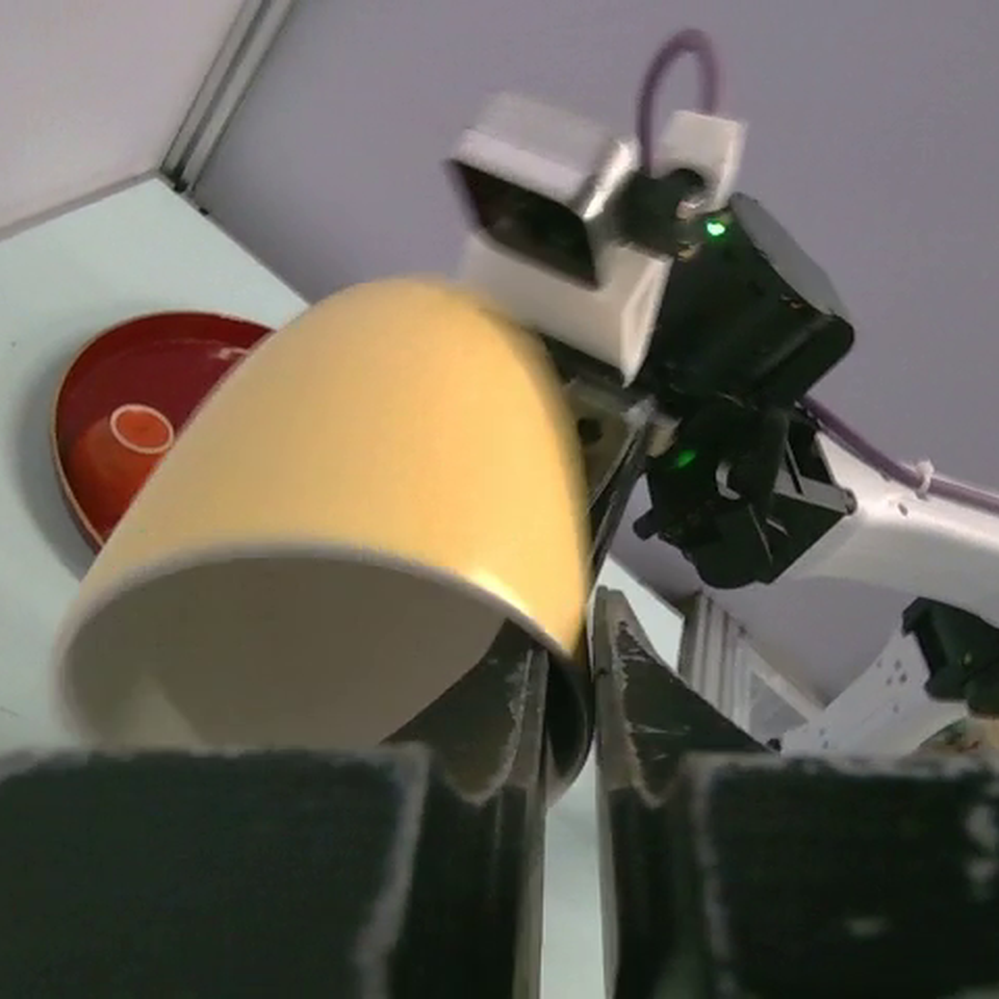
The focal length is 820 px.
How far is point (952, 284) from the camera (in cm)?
71.4
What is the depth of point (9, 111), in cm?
52.7
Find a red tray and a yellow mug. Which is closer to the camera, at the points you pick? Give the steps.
Red tray: at (165, 359), depth ~ 63.1 cm
Yellow mug: at (367, 504), depth ~ 11.1 cm
Compare the depths: 11.1 < 63.1
Closer to the camera: yellow mug
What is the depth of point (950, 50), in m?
0.618
